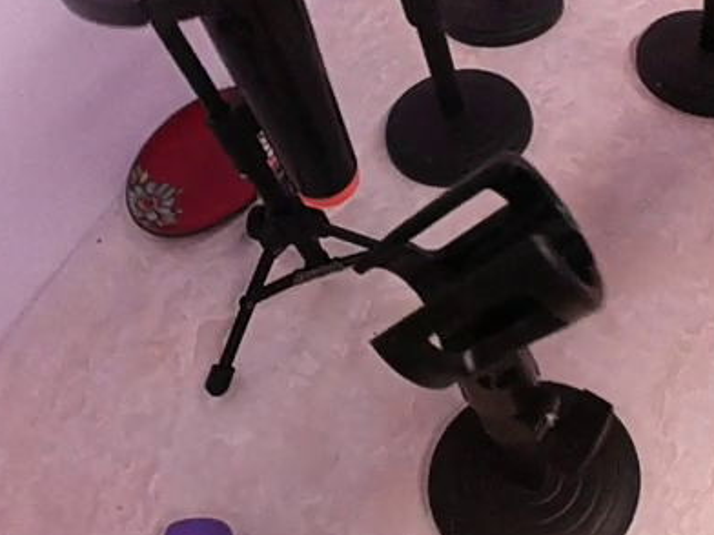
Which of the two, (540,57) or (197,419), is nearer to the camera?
(197,419)

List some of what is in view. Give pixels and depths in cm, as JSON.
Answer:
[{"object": "red disc", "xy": [183, 171], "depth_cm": 53.4}]

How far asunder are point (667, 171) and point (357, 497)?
0.29 metres

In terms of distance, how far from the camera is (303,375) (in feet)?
1.33

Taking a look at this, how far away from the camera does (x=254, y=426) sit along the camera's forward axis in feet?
1.30

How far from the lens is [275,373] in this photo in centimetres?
41.0

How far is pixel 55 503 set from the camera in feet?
1.36

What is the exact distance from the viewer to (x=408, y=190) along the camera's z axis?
1.490ft

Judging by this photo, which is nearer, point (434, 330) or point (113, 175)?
point (434, 330)

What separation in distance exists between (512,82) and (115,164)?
346 mm

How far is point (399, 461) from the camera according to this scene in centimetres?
35.4

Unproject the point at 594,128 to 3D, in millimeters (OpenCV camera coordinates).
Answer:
(169, -101, 433)

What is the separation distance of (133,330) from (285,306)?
5.01 inches

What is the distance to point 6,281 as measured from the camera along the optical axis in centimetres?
50.0

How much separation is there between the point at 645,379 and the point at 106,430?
36.0 cm

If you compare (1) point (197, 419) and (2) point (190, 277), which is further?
(2) point (190, 277)

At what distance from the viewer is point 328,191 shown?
297 millimetres

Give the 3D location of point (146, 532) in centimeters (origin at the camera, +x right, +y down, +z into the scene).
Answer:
(-14.0, 16.9, 38.0)
